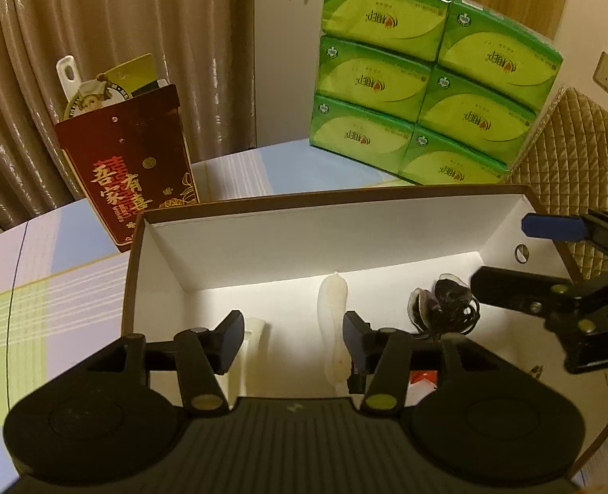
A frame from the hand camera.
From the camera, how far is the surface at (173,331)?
21.5cm
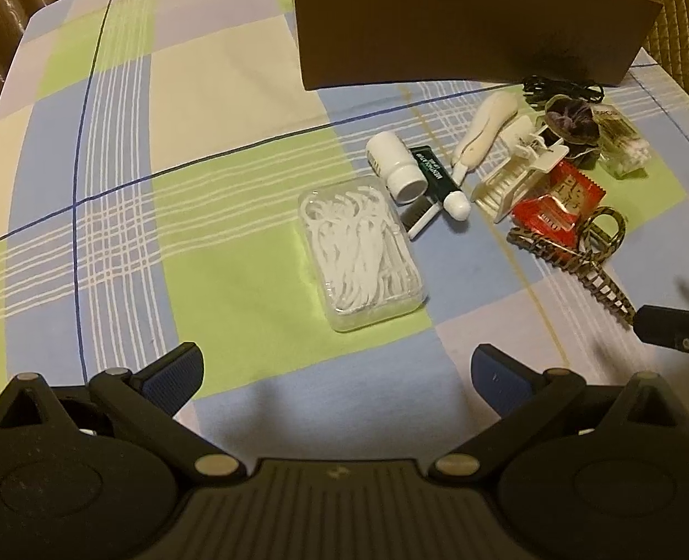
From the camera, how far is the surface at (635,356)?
22.8cm
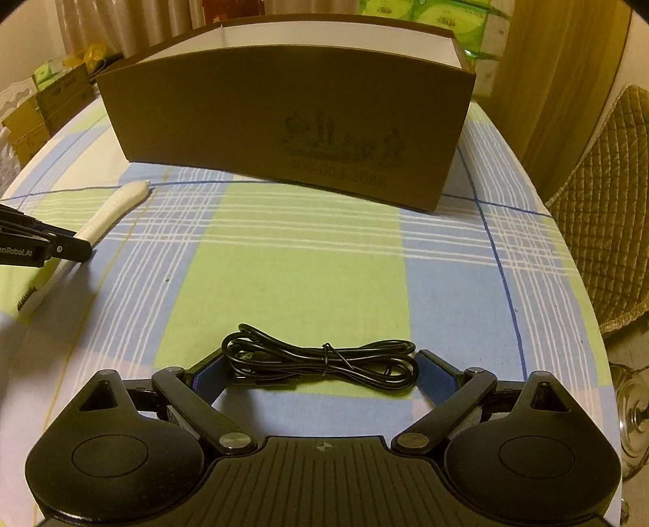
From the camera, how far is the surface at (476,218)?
22.8cm
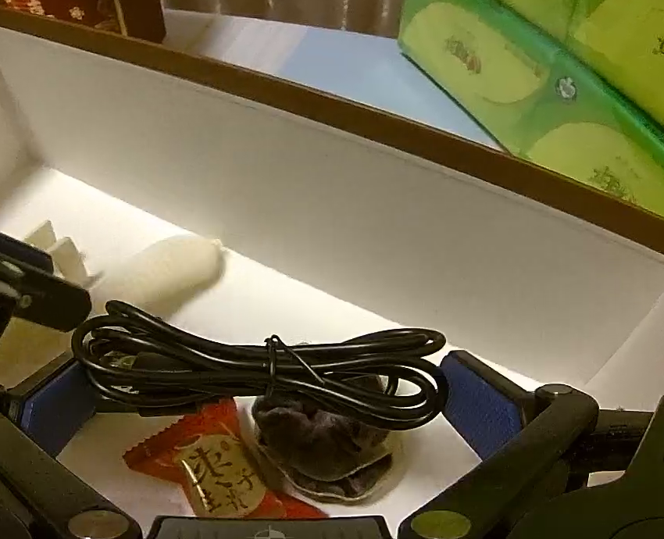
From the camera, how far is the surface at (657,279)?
17.3cm
